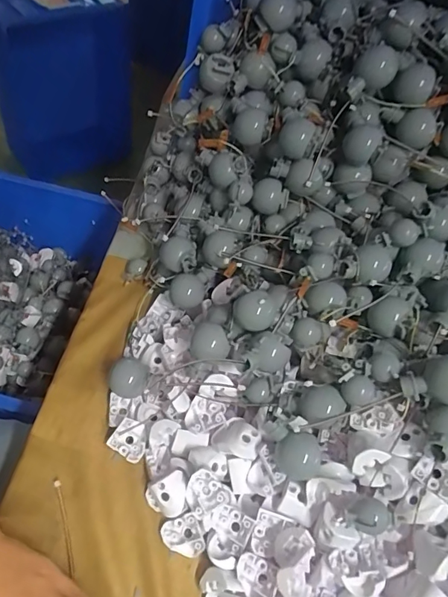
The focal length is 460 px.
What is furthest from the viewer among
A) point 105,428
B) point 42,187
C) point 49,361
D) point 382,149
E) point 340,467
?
point 42,187

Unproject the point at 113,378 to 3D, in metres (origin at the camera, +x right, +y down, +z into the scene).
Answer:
(-0.102, 0.073, 0.410)

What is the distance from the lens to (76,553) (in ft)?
1.144

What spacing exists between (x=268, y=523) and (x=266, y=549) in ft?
0.061

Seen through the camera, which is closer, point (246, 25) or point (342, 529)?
point (342, 529)

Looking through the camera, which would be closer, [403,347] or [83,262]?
[403,347]

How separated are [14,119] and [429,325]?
180.0 centimetres

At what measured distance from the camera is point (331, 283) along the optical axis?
424 mm

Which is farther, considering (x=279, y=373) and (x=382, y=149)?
(x=382, y=149)

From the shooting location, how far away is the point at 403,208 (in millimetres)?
485

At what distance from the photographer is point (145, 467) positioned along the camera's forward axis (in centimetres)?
39.0

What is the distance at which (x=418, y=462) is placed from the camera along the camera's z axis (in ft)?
1.204

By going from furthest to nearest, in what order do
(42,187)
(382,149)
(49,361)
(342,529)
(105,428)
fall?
(42,187) > (49,361) > (382,149) > (105,428) > (342,529)

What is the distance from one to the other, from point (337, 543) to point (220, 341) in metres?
0.177

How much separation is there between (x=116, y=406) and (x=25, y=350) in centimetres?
32.0

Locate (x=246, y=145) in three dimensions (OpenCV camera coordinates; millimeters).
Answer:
(23, -168, 515)

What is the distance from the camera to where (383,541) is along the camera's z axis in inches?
13.66

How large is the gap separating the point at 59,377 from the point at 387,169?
1.303 ft

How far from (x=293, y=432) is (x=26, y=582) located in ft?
0.694

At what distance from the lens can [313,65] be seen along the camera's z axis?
519 mm

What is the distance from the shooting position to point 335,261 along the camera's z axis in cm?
43.1

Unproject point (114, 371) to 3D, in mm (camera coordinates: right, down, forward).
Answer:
(-101, 67, 411)

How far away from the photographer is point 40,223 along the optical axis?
2.816 feet
